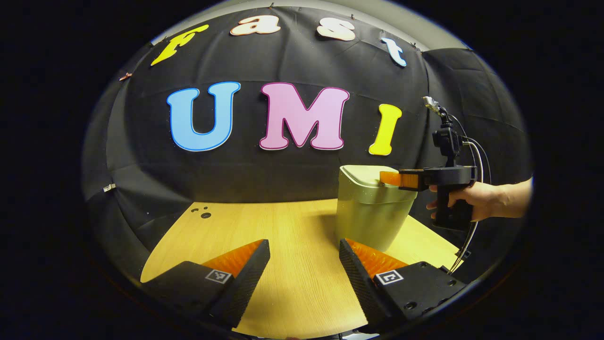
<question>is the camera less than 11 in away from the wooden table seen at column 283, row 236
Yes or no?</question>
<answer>No.</answer>
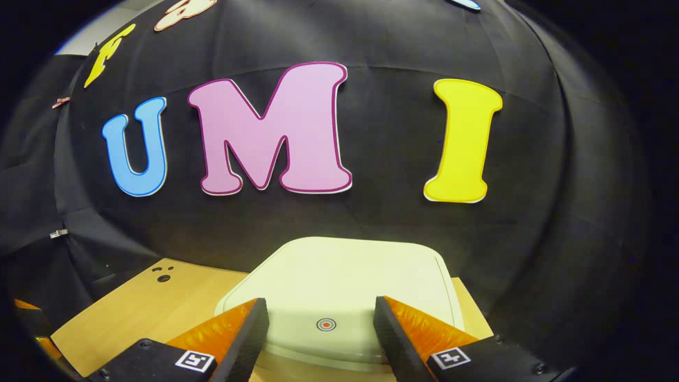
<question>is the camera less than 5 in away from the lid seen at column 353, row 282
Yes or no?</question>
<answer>No.</answer>
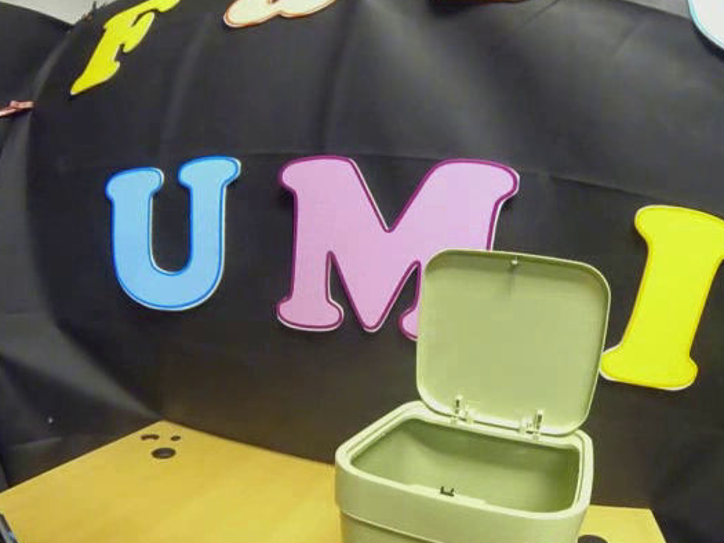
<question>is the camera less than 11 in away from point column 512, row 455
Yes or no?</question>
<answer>No.</answer>
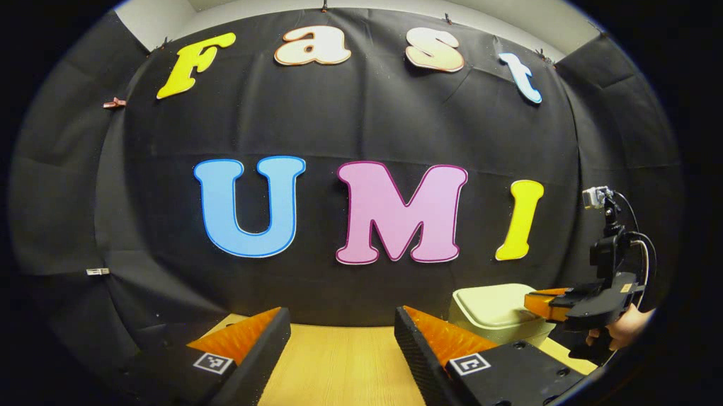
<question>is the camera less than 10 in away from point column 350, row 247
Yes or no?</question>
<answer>No.</answer>
